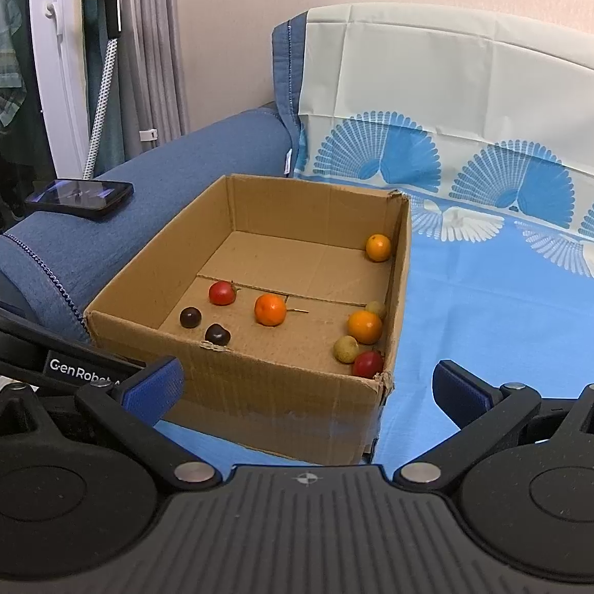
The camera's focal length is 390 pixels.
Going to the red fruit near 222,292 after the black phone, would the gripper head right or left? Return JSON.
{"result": "right"}
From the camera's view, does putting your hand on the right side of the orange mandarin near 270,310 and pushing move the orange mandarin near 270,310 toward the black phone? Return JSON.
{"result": "yes"}
